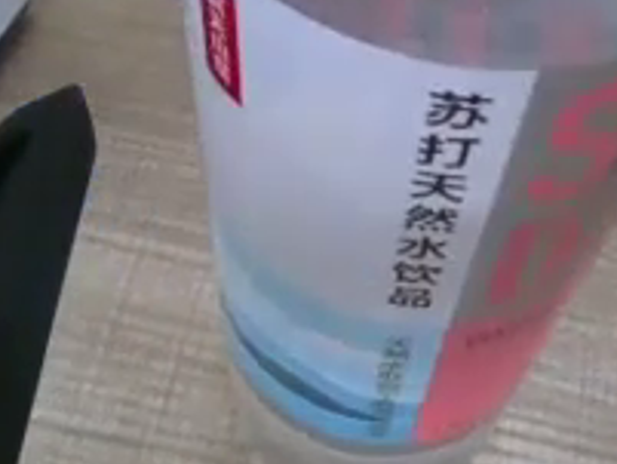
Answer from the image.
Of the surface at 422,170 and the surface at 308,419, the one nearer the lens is the surface at 422,170.
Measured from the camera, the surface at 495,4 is 8 centimetres away.
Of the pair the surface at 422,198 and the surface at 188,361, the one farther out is the surface at 188,361.
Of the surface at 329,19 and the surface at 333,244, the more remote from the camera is the surface at 333,244.
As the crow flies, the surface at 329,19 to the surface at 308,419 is 9 centimetres.
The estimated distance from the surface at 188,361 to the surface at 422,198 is 13 centimetres.
